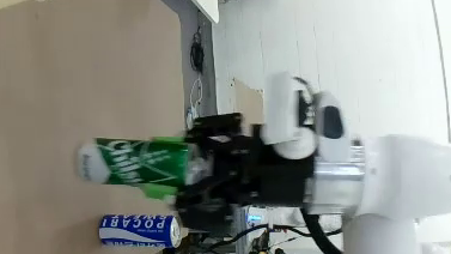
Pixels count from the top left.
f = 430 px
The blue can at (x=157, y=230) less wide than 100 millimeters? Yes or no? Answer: Yes
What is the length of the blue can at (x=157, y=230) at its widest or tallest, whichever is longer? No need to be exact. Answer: 135 millimeters
